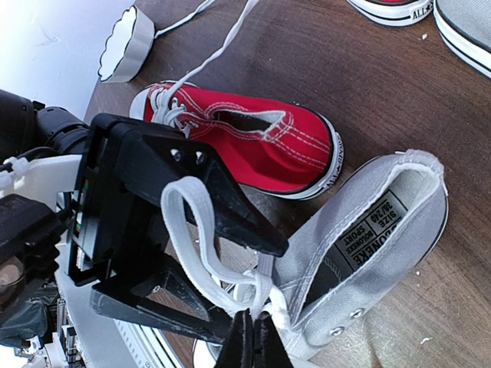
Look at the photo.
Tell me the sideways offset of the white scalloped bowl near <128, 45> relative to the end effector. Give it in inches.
left: 7.0
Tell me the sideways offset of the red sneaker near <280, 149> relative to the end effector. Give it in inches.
right: 0.5
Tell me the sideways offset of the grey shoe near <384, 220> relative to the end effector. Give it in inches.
right: 2.4
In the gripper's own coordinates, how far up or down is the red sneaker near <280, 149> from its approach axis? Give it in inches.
up: 2.0
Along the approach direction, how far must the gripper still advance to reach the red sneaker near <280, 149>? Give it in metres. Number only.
0.061
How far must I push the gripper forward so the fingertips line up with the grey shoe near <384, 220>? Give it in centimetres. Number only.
3.0
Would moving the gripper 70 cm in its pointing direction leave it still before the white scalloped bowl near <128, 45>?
nope
